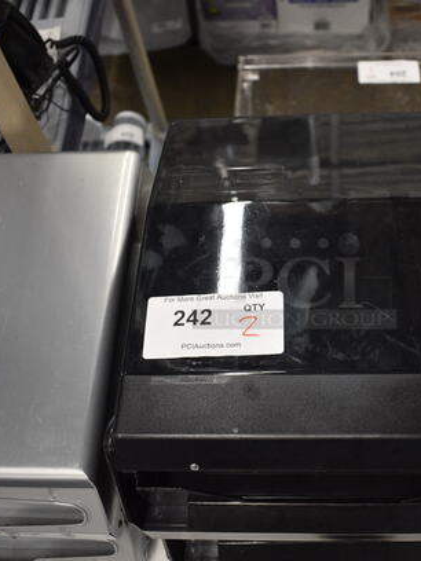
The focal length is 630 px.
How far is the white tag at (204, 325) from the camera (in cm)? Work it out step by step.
Endpoints: (144, 328), (284, 322)
Real size ~ 10.3 cm
Size in the image = sqrt((284 - 144)**2 + (328 - 322)**2) = 140 px
Depth = focal length * real size / size in the image = 630 * 10.3 / 140 = 46.4 cm
